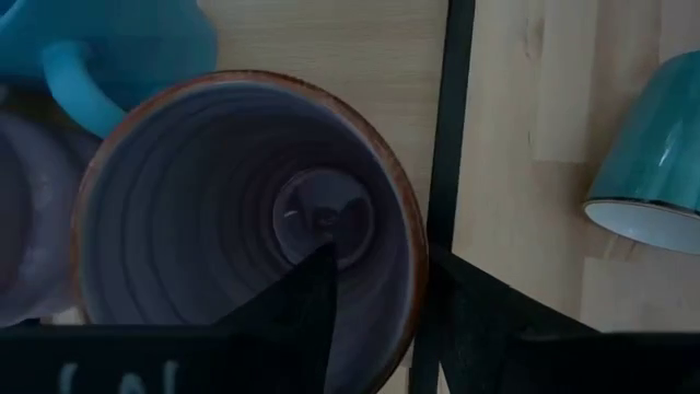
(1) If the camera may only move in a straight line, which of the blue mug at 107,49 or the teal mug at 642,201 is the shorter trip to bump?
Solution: the blue mug
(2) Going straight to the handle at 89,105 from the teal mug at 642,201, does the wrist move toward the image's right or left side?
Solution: left
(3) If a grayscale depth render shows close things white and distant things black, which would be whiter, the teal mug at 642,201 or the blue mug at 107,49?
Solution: the blue mug
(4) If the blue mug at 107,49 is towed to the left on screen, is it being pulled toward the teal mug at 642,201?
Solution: no
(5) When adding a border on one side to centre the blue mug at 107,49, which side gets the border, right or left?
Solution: left
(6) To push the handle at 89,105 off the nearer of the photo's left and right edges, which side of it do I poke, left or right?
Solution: right
